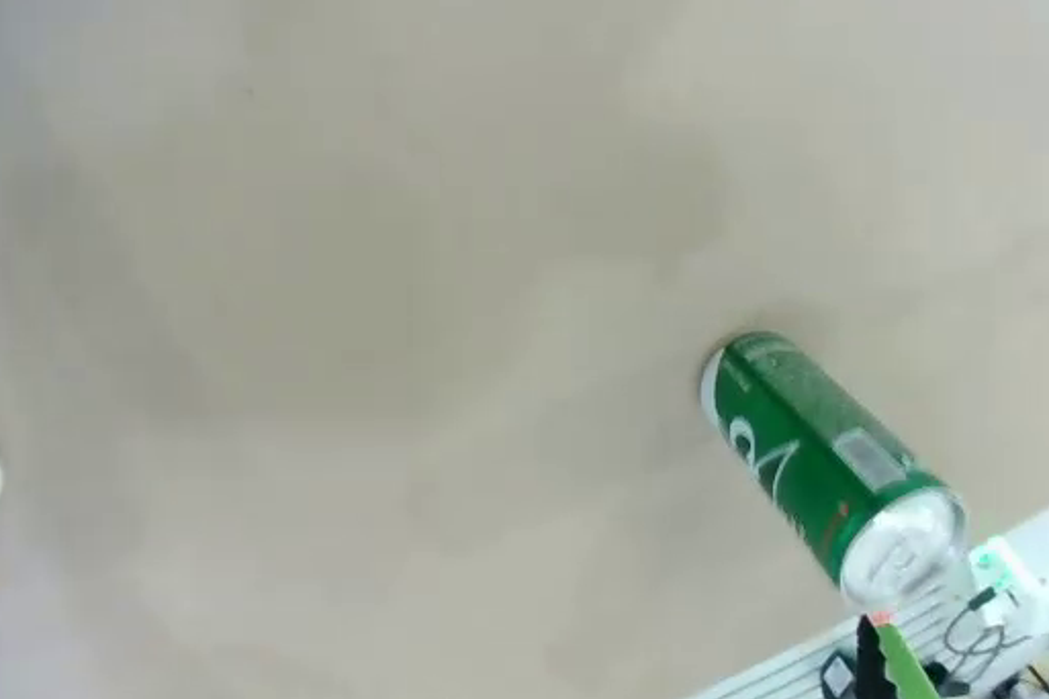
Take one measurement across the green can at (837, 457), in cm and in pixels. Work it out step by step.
Real span: about 4.7 cm
Edge pixels: (775, 504), (879, 426)
Span in pixels = sqrt((879 - 775)^2 + (504 - 426)^2) = 130 px
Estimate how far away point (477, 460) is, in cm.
32.3
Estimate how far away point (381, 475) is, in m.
0.314
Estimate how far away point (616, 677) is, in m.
0.441
